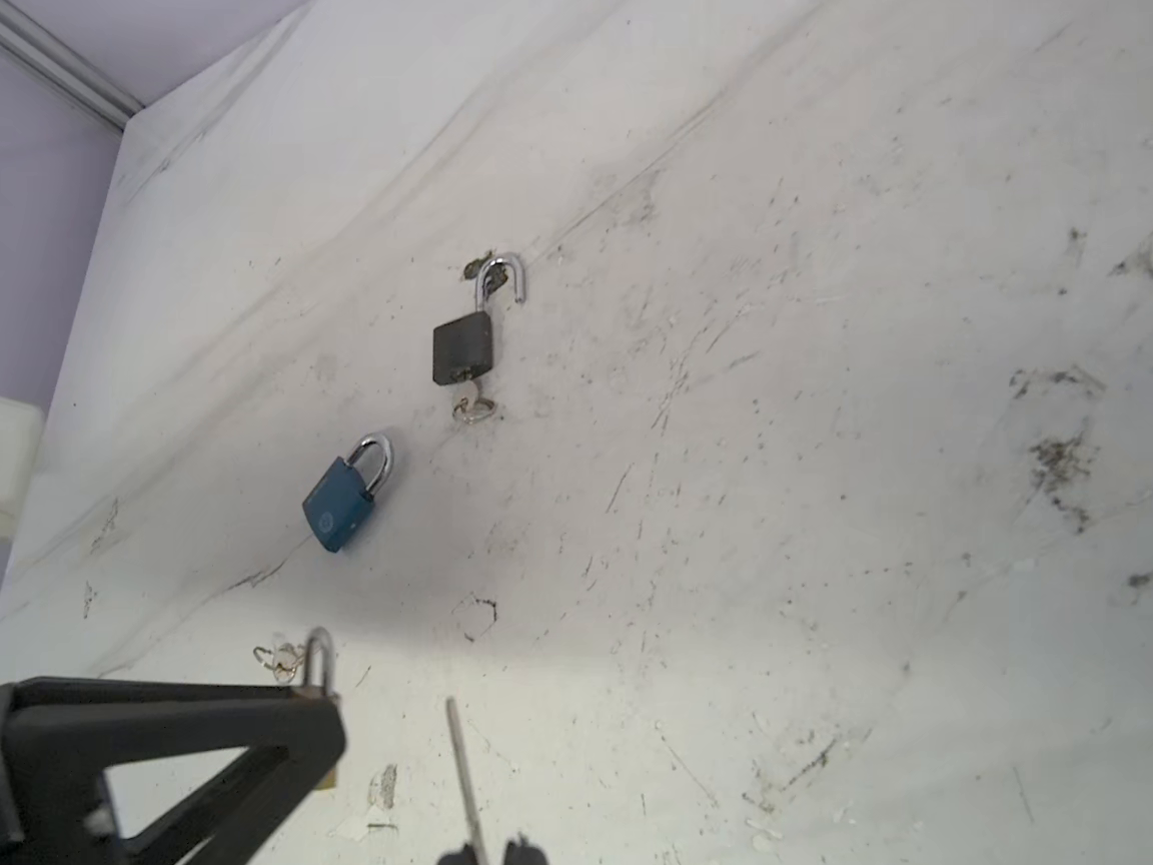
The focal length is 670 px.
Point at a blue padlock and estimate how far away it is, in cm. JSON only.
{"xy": [339, 504], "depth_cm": 36.0}
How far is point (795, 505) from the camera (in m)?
0.241
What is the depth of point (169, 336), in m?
0.545
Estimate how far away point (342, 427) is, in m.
0.395
